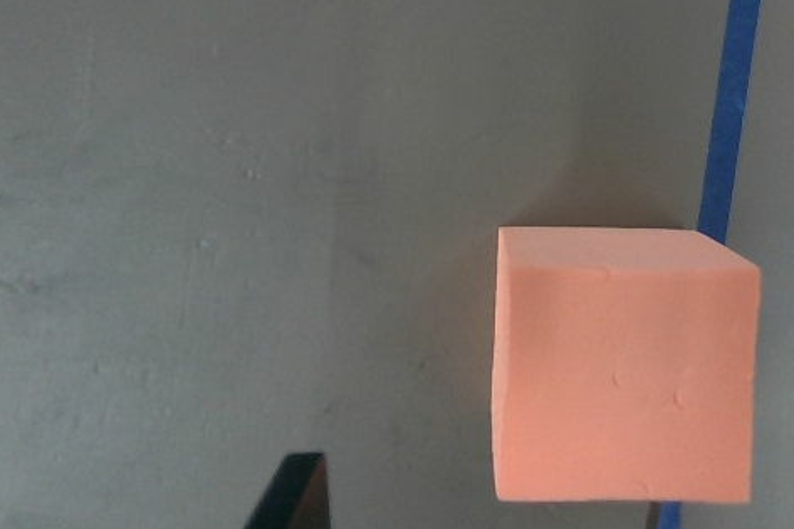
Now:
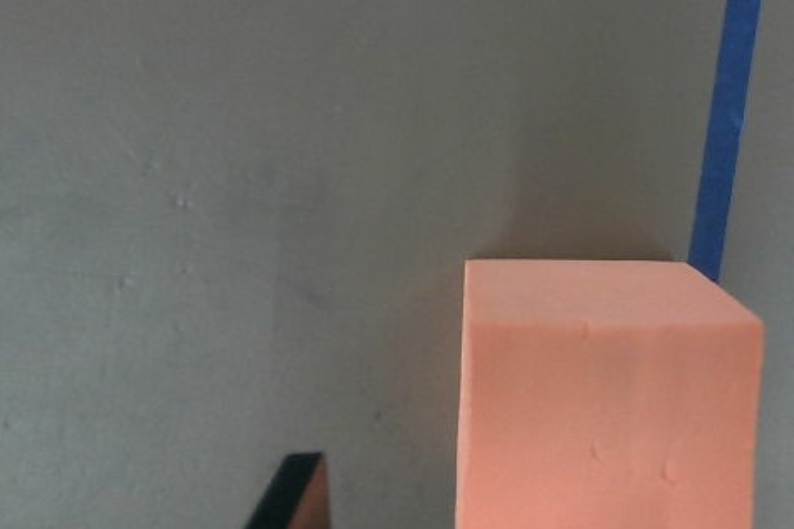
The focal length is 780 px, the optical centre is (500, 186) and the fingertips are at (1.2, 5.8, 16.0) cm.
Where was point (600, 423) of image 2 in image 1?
[620, 355]
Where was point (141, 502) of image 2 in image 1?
[212, 441]
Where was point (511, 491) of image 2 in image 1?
[543, 412]
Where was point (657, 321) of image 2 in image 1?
[669, 268]
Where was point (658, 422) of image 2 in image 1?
[670, 355]
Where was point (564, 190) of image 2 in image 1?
[586, 166]
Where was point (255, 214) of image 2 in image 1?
[315, 184]
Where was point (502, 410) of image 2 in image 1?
[536, 342]
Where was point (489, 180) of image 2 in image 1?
[520, 157]
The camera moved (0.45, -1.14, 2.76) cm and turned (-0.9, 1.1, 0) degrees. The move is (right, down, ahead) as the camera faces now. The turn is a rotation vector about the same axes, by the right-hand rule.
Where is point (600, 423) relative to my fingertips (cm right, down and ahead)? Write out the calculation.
In image 1: (620, 355)
Lens distortion: small
Corrected for the turn = (620, 355) rotated by (0.9, -1.1, 0) degrees = (604, 342)
Disparity in y = 342 − 423 = -81 px
Pixels from centre = 342 − 186 = 156 px
Depth = (focal length × move down − pixels from centre × move ahead) ÷ disparity = (780 × (-1.14) − 156 × 2.76) ÷ (-81) = (-889.2 − 430.56) ÷ (-81) = -1319.76 ÷ (-81) = 16.3 cm
Right of the camera = (x − centre x) × depth ÷ focal length = (600 − 500) × 16.3 ÷ 780 = 2.1 cm
Down from the camera = (y − centre y) × depth ÷ focal length = (423 − 186) × 16.3 ÷ 780 = 5.0 cm
From the fingertips = (right, down, depth) − fingertips = (2.1, 5.0, 16.3) − (1.2, 5.8, 16.0) = (0.9, -0.8, 0.3) cm
Would closing now pinch that exact spot? yes
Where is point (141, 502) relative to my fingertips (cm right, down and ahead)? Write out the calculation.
In image 1: (212, 441)
Lens distortion: small
Corrected for the turn = (212, 441) rotated by (0.9, -1.1, 0) degrees = (196, 429)
Disparity in y = 429 − 502 = -73 px
Pixels from centre = 429 − 186 = 243 px
Depth = (focal length × move down − pixels from centre × move ahead) ÷ disparity = (780 × (-1.14) − 243 × 2.76) ÷ (-73) = (-889.2 − 670.68) ÷ (-73) = -1559.88 ÷ (-73) = 21.4 cm
Right of the camera = (x − centre x) × depth ÷ focal length = (141 − 500) × 21.4 ÷ 780 = -9.8 cm
Down from the camera = (y − centre y) × depth ÷ focal length = (502 − 186) × 21.4 ÷ 780 = 8.7 cm
From the fingertips = (right, down, depth) − fingertips = (-9.8, 8.7, 21.4) − (1.2, 5.8, 16.0) = (-11.0, 2.9, 5.4) cm
Would closing now pinch that exact spot? no
